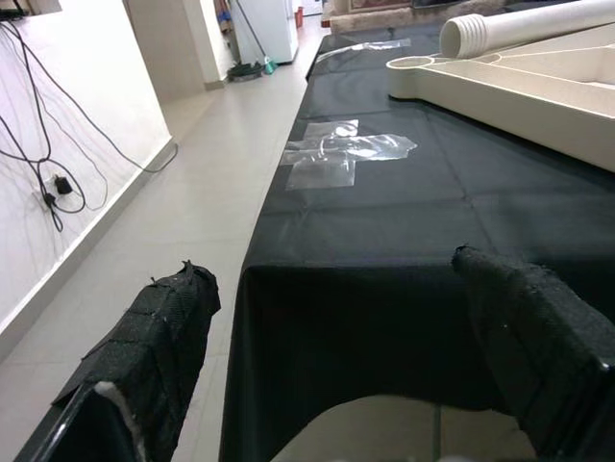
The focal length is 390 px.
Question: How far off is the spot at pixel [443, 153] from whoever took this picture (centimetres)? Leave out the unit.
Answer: 32.5

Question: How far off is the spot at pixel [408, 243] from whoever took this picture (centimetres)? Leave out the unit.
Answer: 23.0

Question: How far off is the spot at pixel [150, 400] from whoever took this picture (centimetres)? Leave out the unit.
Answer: 6.6

